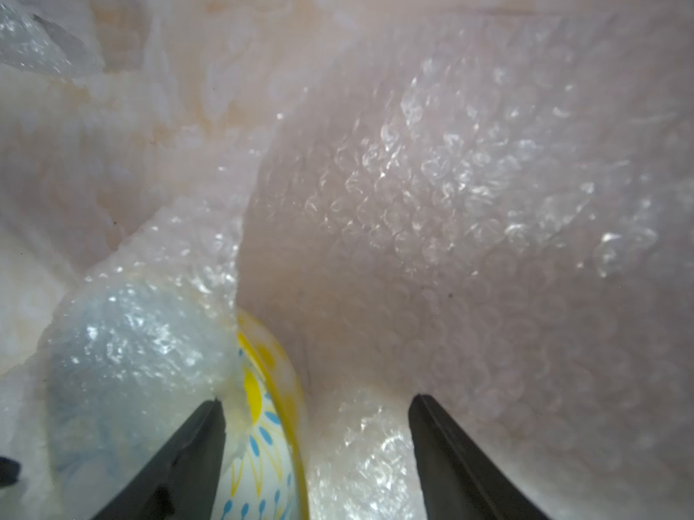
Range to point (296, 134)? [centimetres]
13.6 cm
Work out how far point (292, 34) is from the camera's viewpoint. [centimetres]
13.6 cm
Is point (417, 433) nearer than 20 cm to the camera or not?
yes
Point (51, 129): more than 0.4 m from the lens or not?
no
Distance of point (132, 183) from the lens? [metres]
0.171 m
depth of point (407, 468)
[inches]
4.9 in
